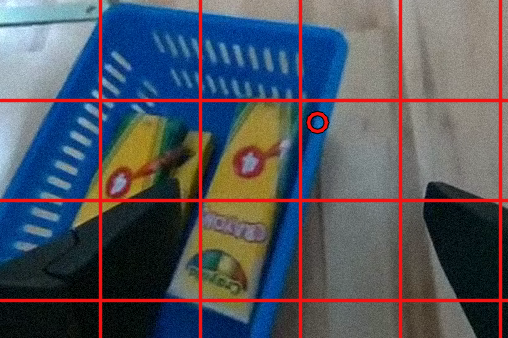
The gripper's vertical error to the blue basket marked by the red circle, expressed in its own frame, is 0.011 m up.
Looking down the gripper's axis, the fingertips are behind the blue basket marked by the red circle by 0.040 m.
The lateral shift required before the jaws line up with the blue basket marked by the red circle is 0.007 m to the right.
